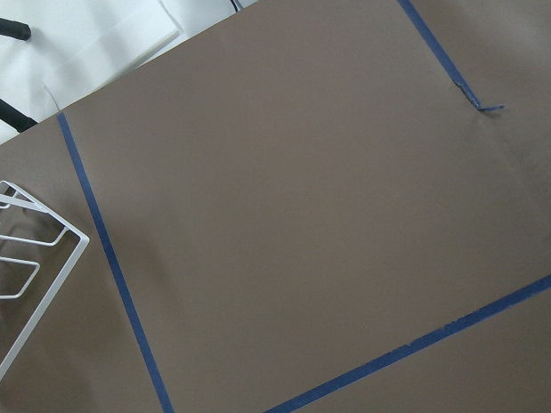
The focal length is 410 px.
[request] depth from camera for the spot at (48, 124)
In cm, please. Roughly is fine.
[reply] 49
[request] What is the distance between the camera and the spot at (535, 330) (cm)? Roughly is fine.
[reply] 36
[request] is the spot at (207, 170) closer than 30 cm to the camera
(Y/N)
[reply] N
[request] I want to know how far the spot at (19, 360) is from the camera. In cm, please. Roughly is fine.
[reply] 44
